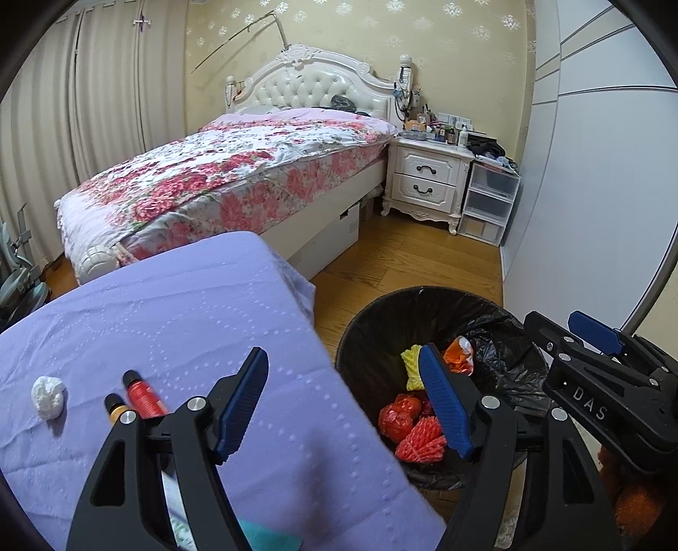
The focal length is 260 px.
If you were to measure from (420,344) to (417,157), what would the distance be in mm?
1405

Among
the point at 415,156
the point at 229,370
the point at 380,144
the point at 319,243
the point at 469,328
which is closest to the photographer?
the point at 229,370

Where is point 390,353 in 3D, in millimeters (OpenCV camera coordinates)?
(67, 96, 350)

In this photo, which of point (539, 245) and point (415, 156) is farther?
point (415, 156)

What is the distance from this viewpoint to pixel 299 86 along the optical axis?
5.630 ft

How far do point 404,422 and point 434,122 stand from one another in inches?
75.18

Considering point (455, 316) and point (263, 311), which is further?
point (455, 316)

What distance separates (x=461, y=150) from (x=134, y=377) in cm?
176.8

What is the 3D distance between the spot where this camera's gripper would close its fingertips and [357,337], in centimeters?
17.8

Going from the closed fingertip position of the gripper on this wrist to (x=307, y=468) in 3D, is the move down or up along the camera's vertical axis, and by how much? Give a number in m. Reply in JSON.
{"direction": "down", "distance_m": 0.072}

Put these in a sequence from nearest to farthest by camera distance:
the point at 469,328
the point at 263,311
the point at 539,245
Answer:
the point at 263,311 < the point at 469,328 < the point at 539,245

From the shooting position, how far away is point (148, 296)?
0.231 m

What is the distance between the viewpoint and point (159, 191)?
0.493 m

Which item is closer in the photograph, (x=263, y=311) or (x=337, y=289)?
(x=263, y=311)

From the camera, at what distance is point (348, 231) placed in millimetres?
1384

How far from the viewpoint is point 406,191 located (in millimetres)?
1593

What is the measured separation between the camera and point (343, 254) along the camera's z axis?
141.3 cm

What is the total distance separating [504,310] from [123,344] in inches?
18.48

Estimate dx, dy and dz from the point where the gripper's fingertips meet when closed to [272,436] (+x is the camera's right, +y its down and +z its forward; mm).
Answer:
(-44, 59, 7)

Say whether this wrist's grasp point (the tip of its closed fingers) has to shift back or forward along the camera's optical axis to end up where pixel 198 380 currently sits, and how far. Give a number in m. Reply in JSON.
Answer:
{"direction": "forward", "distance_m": 0.033}

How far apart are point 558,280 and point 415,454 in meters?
0.676

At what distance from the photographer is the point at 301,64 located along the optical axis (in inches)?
62.95

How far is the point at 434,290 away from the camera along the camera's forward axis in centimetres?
36.2

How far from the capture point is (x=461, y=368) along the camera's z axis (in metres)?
0.334

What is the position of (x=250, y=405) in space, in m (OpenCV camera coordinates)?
(-0.036, 0.047, 0.089)

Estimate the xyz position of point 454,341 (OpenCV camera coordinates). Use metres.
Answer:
(0.164, 0.083, 0.350)

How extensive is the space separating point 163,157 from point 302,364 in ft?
4.281
